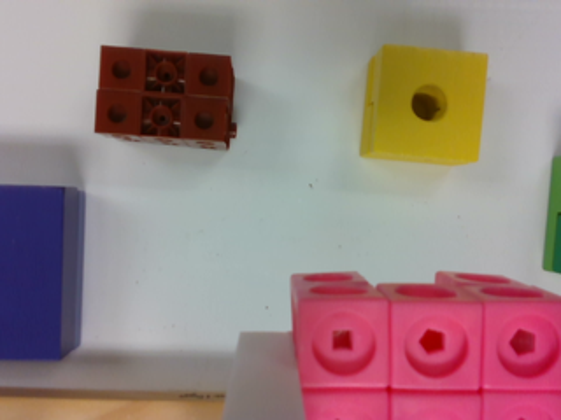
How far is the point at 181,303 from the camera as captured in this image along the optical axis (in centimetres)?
27.6

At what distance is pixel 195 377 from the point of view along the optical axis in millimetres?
277

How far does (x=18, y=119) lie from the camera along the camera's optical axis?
270mm

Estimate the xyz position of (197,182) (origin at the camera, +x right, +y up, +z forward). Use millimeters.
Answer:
(-43, 13, 275)

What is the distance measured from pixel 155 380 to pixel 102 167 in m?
0.112

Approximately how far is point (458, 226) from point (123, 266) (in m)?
0.175

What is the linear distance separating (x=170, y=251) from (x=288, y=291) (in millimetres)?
64

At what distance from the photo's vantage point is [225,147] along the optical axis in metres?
0.263

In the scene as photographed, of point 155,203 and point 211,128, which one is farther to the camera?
point 155,203

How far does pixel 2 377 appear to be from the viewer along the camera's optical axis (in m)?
0.272

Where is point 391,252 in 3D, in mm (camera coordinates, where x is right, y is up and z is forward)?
(58, -23, 282)

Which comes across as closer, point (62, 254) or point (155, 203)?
point (62, 254)

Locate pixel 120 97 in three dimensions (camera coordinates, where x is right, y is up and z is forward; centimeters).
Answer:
(-7.0, 4.9, 23.6)

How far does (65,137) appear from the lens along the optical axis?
272mm

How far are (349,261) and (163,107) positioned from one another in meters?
0.121

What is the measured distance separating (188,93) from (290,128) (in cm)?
6.2

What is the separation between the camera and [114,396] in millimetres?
268

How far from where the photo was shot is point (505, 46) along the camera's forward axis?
28.3cm

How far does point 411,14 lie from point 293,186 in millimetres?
107

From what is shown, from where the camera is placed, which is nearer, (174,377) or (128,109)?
(128,109)

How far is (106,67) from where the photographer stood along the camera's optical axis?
0.772 ft
